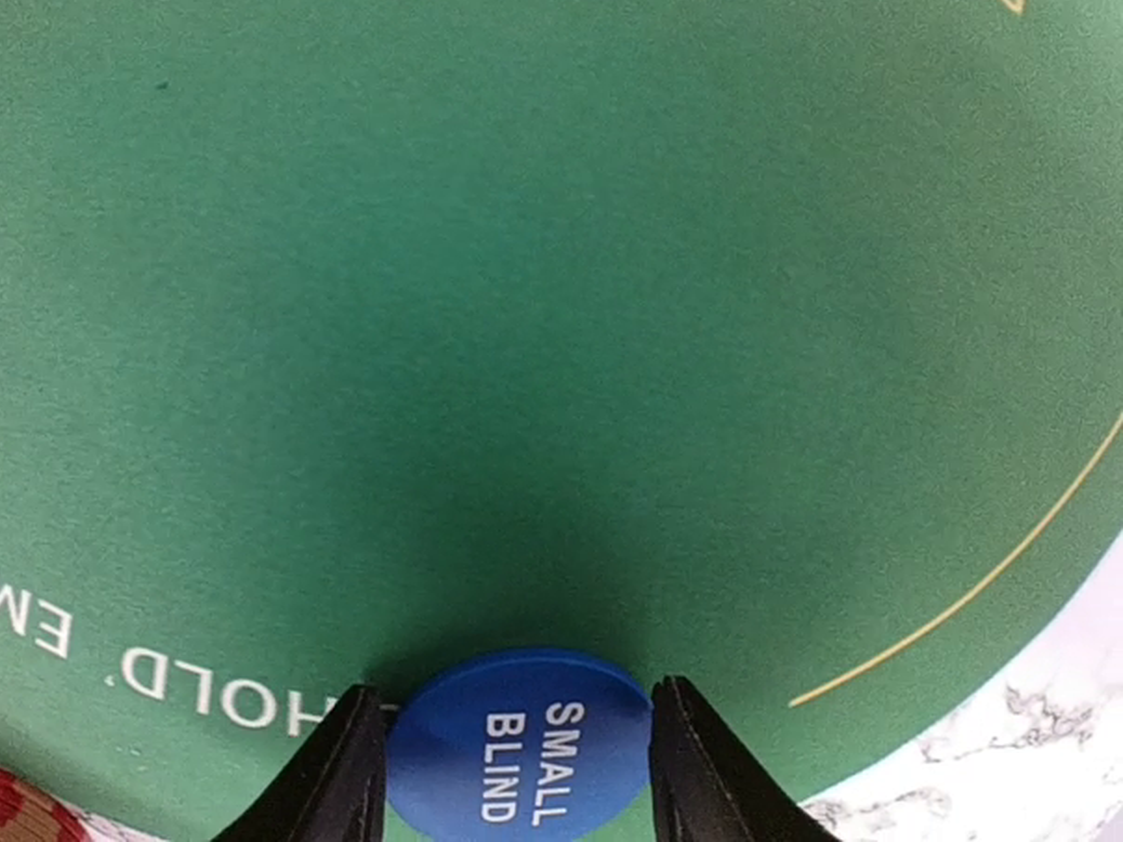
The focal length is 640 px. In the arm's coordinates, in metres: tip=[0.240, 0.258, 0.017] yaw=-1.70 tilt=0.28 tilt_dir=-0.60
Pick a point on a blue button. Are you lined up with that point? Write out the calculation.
Blue button: pixel (521, 744)
Going straight down, the gripper lands at: (520, 716)
Error right in the image ≈ 0.001 m
Error up in the image ≈ -0.005 m
Image right, in the arm's axes = (cos(yaw), sin(yaw)) = (cos(-1.70), sin(-1.70)) = (-0.129, -0.992)
Image up, in the arm's axes = (-sin(yaw), cos(yaw)) = (0.992, -0.129)
Move = error right × image right + error up × image up = 0.001 × (-0.129, -0.992) + (-0.005) × (0.992, -0.129) = (-0.005, 0.000) m
Target = tip + move = (0.240, 0.258) + (-0.005, 0.000) = (0.235, 0.258) m
Length of the move = √((-0.005)² + 0.000²) = 0.005 m
Lined up (within 0.02 m)? 0.005 < 0.02, so yes
